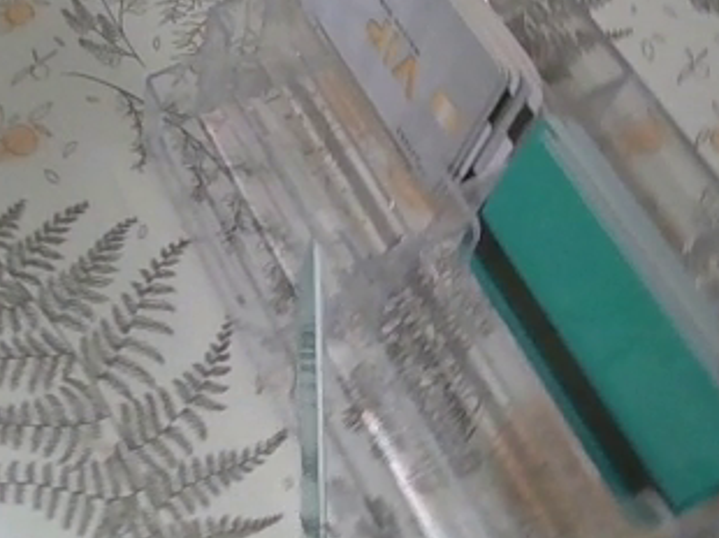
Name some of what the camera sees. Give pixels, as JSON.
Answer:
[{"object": "clear tray", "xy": [233, 168]}]

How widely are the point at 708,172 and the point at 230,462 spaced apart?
19.6cm

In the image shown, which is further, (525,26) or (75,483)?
(525,26)

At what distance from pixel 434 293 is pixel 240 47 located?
120 millimetres

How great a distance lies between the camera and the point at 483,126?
0.233 metres

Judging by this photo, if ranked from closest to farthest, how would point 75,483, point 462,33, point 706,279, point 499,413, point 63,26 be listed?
1. point 462,33
2. point 75,483
3. point 499,413
4. point 706,279
5. point 63,26

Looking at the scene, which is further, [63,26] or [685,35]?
[685,35]

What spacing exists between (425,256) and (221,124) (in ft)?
0.286

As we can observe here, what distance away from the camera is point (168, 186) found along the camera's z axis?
30.9 cm

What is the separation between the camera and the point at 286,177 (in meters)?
0.315

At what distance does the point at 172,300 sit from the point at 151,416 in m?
0.039

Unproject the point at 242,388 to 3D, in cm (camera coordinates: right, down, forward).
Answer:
(-3.7, 3.7, 28.1)

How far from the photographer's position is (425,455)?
27.7 cm

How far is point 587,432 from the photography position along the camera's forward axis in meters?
0.226

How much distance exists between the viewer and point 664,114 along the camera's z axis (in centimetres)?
34.0

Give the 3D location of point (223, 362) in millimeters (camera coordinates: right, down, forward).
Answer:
(-43, 29, 284)

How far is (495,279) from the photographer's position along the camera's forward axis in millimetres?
240

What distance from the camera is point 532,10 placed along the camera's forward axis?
0.351 meters
